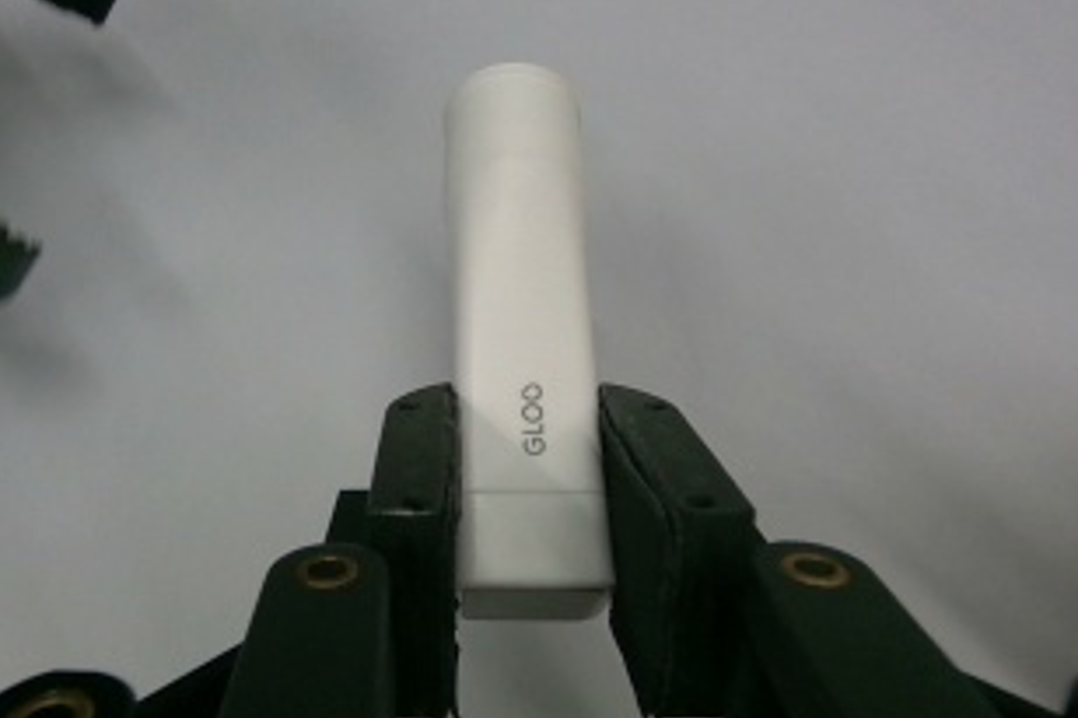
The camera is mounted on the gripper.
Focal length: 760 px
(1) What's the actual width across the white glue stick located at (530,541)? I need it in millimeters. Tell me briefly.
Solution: Just about 17 mm.
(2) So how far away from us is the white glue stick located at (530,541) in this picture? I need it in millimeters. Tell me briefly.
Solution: 87 mm.
